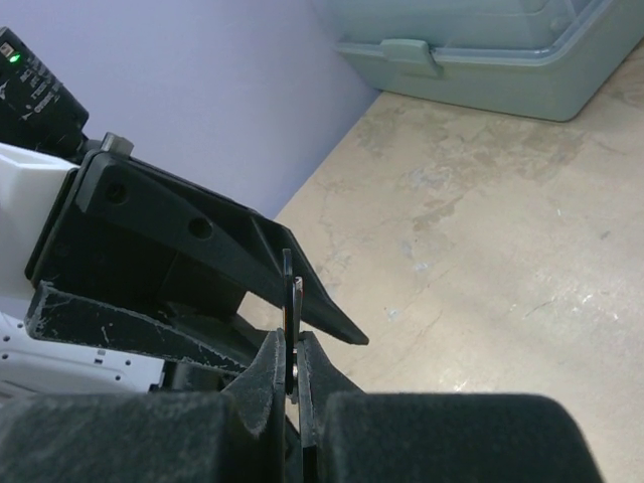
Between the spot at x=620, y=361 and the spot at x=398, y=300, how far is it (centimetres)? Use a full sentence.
As the crow flies, the spot at x=398, y=300 to the spot at x=620, y=361 is 22.8 centimetres.
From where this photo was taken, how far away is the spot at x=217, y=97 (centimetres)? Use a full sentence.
In this image, the depth of the spot at x=217, y=97 is roughly 69.5 centimetres.
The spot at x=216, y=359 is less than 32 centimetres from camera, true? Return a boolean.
True
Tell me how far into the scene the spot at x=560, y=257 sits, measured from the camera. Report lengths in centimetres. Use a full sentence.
Measured from the camera, the spot at x=560, y=257 is 45.3 centimetres away.
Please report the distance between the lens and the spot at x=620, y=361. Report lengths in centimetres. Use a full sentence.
The camera is separated from the spot at x=620, y=361 by 37.5 centimetres.
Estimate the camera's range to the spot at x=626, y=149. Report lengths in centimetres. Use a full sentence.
Seen from the camera, the spot at x=626, y=149 lies at a depth of 47.7 centimetres.
